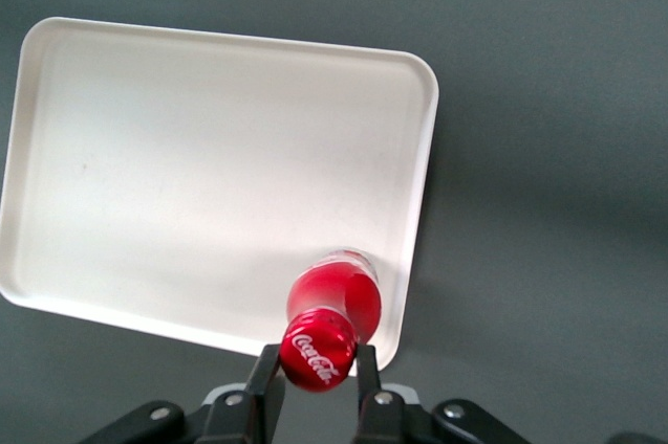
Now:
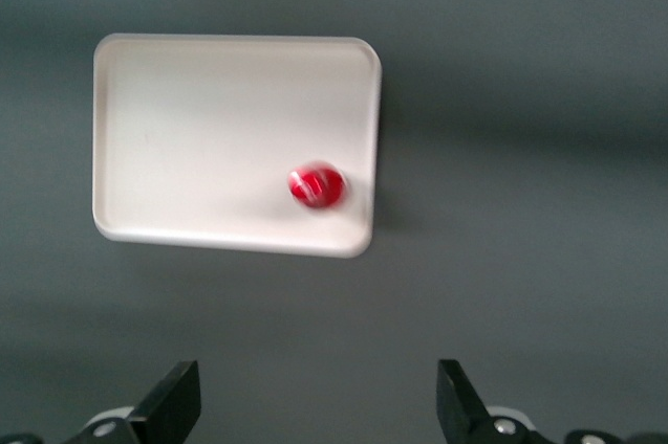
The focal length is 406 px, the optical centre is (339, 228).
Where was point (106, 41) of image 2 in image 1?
[43, 26]
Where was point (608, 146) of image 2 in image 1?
out of view
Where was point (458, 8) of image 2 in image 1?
[573, 22]
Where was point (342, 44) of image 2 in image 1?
[386, 59]
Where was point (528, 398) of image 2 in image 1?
out of view
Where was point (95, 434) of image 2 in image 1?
on the gripper
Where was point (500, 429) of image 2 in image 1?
on the gripper
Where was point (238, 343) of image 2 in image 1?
out of view
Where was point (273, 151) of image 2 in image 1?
[264, 207]
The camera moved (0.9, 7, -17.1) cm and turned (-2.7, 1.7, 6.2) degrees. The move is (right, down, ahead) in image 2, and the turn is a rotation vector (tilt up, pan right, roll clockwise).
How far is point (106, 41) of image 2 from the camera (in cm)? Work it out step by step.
Same point in image 1: (43, 26)
Lens distortion: small
Without the rotation = (43, 26) rotated by (2.7, -1.7, -6.2) degrees = (-6, 32)
Parallax in x = -6 - 106 = -112 px
Pixels from centre = -6 - 339 = -345 px
Depth = (focal length * move right - pixels from centre * move ahead) / parallax = (406 * 0.9 - (-345) * (-17.1)) / (-112) = (365.4 - 5899.5) / (-112) = -5534.1 / (-112) = 49.4 cm
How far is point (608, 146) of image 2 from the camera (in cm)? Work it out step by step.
Same point in image 1: out of view, so can't triangulate
Estimated depth: about 46.7 cm
